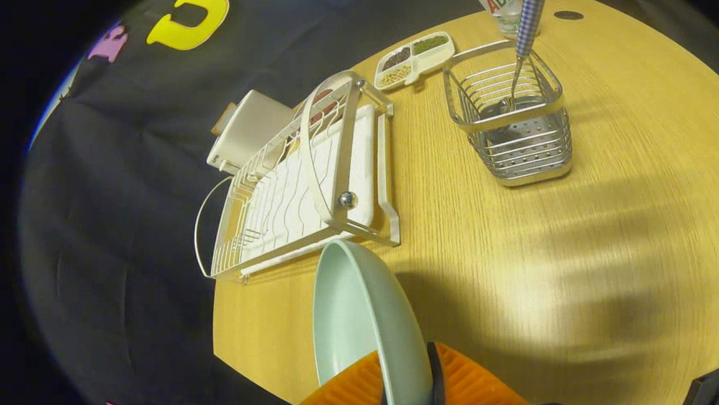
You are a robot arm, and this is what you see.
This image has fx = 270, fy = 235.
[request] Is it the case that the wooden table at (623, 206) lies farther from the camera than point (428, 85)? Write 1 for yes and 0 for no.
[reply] 0
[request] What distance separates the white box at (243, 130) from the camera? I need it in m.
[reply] Estimated at 0.54 metres.
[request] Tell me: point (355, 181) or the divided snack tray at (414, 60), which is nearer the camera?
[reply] The nearer one is point (355, 181).
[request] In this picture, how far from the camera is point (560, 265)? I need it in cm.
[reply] It's about 16 centimetres away.
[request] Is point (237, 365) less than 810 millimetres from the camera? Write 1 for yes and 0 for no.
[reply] 1
